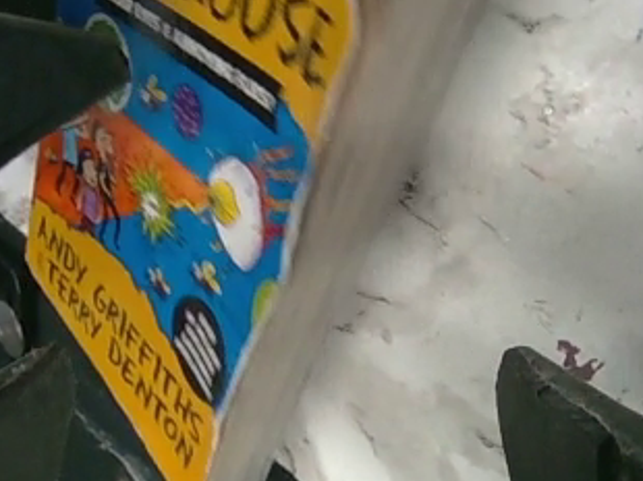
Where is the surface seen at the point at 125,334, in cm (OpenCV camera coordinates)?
(-6.4, 3.1, 26.4)

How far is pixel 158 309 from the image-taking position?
0.798ft

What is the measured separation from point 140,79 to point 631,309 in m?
0.140

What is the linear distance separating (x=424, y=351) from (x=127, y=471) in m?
0.189

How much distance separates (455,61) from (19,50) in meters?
0.095

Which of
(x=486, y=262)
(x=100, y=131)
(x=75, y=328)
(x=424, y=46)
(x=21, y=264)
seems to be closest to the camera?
(x=424, y=46)

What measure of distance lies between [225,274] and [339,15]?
0.268ft

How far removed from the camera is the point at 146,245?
0.241 metres

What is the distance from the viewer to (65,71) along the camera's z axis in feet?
0.605

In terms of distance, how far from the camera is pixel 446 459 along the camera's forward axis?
20.8 cm

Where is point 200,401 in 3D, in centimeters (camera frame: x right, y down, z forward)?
(-3.5, 4.7, 23.4)

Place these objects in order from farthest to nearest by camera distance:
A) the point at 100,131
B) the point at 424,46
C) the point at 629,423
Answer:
the point at 100,131, the point at 424,46, the point at 629,423

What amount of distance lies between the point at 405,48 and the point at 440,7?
0.035ft

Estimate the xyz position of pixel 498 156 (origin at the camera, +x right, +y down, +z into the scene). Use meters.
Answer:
(0.038, -0.018, 0.175)

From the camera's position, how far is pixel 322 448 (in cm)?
24.6

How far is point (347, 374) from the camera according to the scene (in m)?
0.229

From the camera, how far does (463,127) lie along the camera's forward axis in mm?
180

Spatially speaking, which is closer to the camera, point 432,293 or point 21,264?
point 432,293

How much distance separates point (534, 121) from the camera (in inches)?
6.57

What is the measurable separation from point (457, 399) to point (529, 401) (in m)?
0.075

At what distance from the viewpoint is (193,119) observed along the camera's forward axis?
208 millimetres

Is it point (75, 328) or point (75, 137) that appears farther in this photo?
point (75, 328)
